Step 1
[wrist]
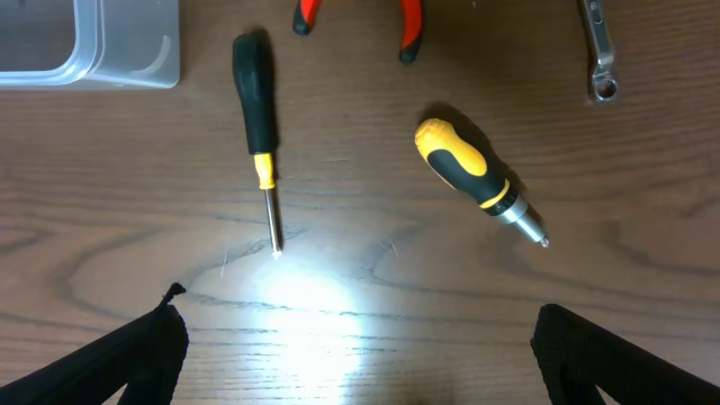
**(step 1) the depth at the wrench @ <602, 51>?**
223 millimetres.

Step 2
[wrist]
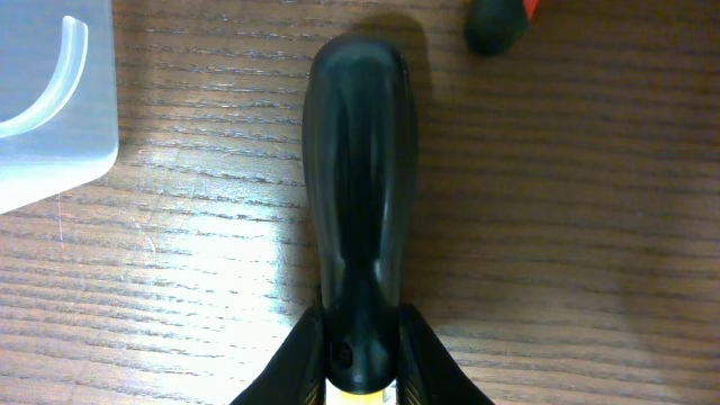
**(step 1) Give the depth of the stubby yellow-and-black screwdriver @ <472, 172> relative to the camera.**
221 millimetres.

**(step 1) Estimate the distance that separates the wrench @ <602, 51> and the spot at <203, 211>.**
284 millimetres.

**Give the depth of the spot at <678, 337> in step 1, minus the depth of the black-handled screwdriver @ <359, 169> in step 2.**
190 millimetres.

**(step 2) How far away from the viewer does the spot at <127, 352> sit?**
104 millimetres.

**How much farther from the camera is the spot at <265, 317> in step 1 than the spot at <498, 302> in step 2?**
179 millimetres.

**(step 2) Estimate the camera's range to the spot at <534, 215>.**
90 millimetres.

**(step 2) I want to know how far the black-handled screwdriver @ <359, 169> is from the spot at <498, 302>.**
55 millimetres.

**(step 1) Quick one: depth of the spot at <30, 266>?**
279 millimetres.

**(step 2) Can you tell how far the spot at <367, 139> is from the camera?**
69 millimetres.

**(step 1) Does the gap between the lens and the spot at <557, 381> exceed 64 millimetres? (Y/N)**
Y.

